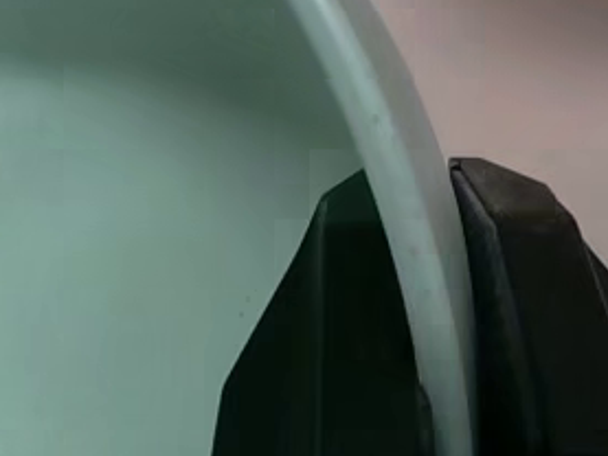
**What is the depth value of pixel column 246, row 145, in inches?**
4.3 in

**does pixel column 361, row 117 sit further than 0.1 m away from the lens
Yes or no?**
no

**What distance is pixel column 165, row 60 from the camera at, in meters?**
0.110 m

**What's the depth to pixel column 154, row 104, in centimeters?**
11.4 cm

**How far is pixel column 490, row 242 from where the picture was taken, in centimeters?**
7.1 cm

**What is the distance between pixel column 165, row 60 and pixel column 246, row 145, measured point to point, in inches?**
0.6 in

